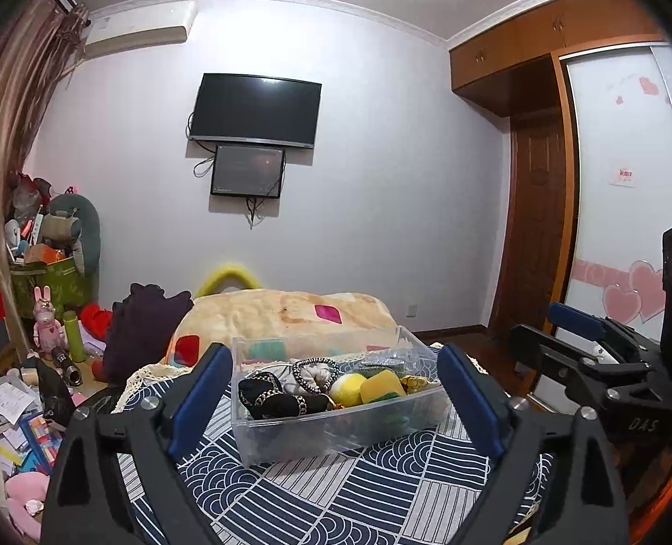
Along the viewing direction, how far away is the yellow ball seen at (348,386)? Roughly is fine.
The yellow ball seen at (348,386) is at a depth of 1 foot.

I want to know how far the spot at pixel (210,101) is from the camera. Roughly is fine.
Measured from the camera, the spot at pixel (210,101) is 4 feet away.

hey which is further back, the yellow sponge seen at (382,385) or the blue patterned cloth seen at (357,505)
Of the two, the yellow sponge seen at (382,385) and the blue patterned cloth seen at (357,505), the farther is the yellow sponge.

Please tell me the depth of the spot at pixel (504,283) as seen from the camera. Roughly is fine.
The range from the camera to the spot at pixel (504,283) is 7 feet.

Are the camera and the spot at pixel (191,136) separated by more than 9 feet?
No

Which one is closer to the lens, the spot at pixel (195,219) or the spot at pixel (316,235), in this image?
Depth-wise, of the spot at pixel (195,219) and the spot at pixel (316,235), the nearer is the spot at pixel (195,219).

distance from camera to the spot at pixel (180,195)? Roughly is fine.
From the viewpoint of this photo, the spot at pixel (180,195) is 4 feet away.

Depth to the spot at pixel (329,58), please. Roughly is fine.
Along the camera's viewing axis, the spot at pixel (329,58) is 5 feet out.

